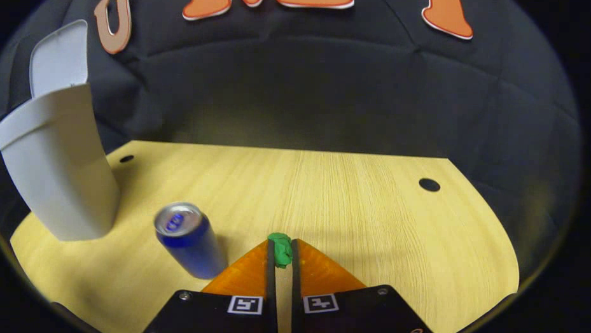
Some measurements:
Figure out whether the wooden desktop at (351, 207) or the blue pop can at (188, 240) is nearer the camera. the blue pop can
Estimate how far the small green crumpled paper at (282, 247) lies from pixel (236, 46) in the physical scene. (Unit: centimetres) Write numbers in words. forty-two centimetres
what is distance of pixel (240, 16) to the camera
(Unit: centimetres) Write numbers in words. twenty-nine centimetres
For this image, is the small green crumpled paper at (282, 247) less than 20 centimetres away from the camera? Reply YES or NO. YES
